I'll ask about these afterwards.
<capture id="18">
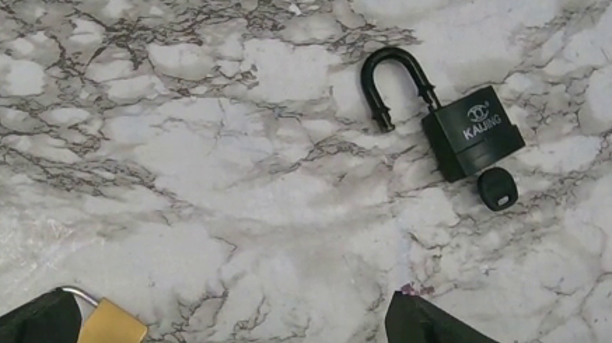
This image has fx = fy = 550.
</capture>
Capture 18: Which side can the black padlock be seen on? Right
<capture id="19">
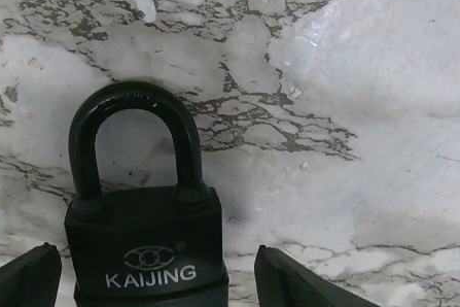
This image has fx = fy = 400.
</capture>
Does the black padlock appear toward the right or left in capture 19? Left
